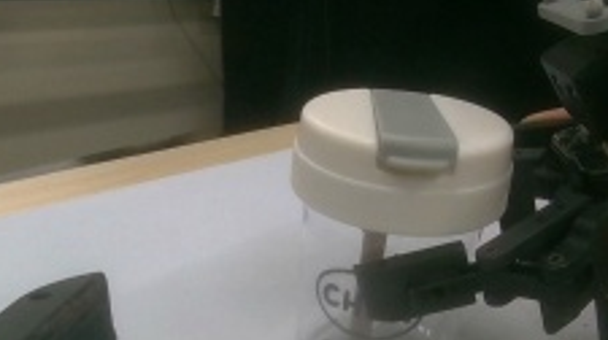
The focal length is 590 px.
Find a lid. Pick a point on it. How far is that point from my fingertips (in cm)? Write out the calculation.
Where the fingertips would meet: pixel (371, 298), depth: about 11.4 cm
Lid: pixel (403, 155), depth: about 18.6 cm
Forward = object depth - fingertip depth = 18.6 - 11.4 = 7.2 cm
Right of the fingertips: about 1.6 cm
Down from the fingertips: about -4.1 cm
Straight-line distance = sqrt(forward^2 + right^2 + down^2) = sqrt(7.2^2 + 1.6^2 + (-4.1)^2) = 8.4 cm
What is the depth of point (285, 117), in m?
1.624
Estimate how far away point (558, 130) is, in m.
0.250
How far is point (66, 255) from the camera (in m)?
0.333
